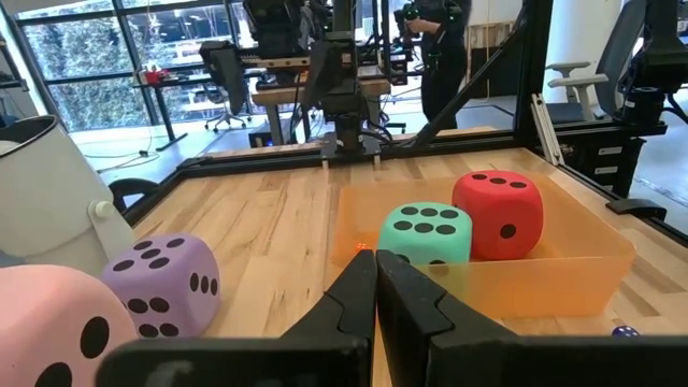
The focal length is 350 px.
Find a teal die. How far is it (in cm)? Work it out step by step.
Position in the image: (426, 232)
Endpoints: (381, 233), (471, 233)
Apparent size = 471 - 381 = 90 px
Real size ~ 7.9 cm
Depth = focal length * real size / apparent size = 350 * 7.9 / 90 = 30.7 cm
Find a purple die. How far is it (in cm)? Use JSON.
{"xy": [163, 275], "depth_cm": 29.3}
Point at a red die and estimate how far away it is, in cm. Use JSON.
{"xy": [496, 195], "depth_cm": 35.9}
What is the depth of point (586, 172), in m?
0.73
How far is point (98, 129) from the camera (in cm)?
453.0
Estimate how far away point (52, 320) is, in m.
0.14
